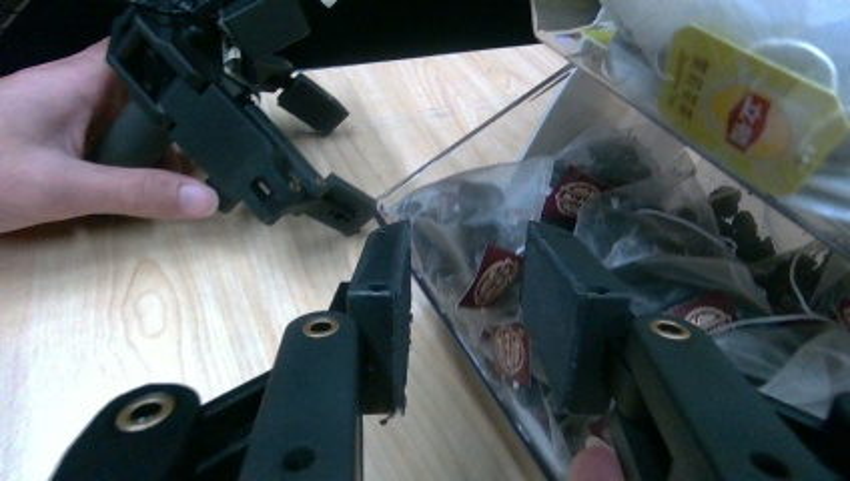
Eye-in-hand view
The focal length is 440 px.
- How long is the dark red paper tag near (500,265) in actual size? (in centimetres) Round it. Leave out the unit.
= 2
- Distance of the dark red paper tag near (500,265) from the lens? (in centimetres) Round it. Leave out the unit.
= 14
